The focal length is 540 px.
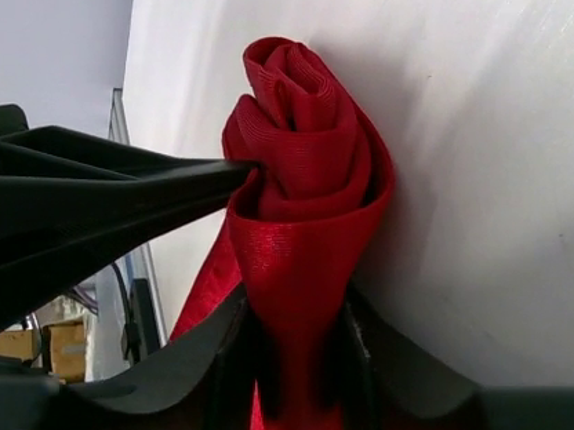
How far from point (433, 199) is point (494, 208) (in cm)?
1.7

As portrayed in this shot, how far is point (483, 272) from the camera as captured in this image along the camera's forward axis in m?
0.101

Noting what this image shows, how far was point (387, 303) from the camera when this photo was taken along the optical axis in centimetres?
13.1

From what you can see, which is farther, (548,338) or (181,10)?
(181,10)

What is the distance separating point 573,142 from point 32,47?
1.659ft

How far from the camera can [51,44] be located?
19.26 inches

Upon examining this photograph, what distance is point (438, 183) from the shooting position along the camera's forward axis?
0.369 ft

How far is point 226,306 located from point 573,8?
85 millimetres

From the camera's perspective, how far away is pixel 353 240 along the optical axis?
0.117 m

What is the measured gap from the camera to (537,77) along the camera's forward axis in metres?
0.089

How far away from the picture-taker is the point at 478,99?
10.2 cm

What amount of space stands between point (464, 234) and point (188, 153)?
0.213 m

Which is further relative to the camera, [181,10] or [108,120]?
[108,120]

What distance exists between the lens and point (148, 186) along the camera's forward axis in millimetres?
155

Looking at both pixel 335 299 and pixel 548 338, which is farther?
pixel 335 299

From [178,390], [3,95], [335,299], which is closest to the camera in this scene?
[178,390]

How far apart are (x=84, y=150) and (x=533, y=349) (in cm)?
15.3

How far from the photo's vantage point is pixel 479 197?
4.01 inches

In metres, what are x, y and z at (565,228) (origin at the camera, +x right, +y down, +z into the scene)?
(0.045, 0.002, 0.085)

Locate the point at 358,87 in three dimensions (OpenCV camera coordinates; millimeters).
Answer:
(18, -33, 140)

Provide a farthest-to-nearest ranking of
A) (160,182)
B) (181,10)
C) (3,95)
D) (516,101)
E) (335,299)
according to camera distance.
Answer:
(3,95), (181,10), (160,182), (335,299), (516,101)

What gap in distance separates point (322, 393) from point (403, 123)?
0.066 m

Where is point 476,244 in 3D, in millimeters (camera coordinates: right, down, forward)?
(37, 6, 103)
